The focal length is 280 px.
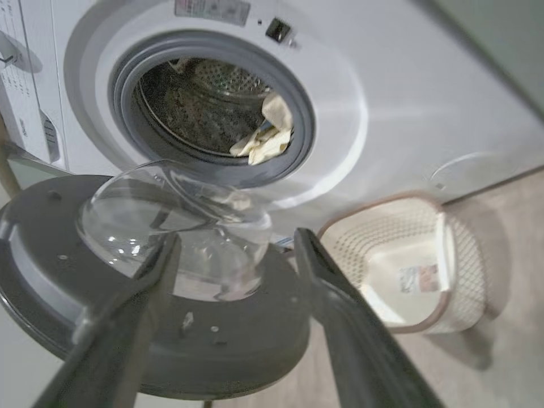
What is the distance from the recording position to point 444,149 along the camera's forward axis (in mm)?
437

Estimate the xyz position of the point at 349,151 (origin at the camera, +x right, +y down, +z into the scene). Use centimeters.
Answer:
(12.7, -8.6, 47.5)

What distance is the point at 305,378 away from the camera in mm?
754

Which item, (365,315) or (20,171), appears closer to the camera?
(365,315)

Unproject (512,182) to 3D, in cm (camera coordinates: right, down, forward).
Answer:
(41.4, -3.7, 51.1)

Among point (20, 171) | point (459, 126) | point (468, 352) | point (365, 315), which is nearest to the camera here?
point (365, 315)

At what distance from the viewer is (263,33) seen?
0.313m

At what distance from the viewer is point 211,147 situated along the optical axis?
2.006 feet

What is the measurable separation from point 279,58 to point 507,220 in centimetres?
46.4

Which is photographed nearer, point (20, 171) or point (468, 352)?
point (468, 352)

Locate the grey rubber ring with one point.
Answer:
(126, 96)

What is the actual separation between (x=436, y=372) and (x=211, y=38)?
62.9cm

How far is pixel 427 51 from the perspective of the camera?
0.309 meters

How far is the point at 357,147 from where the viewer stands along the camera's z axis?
45.5 centimetres

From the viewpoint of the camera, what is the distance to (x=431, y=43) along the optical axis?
0.301 metres

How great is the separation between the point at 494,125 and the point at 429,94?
0.375 feet

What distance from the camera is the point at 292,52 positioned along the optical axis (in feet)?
1.091

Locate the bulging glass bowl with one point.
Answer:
[171,226]

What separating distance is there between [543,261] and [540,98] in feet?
0.799
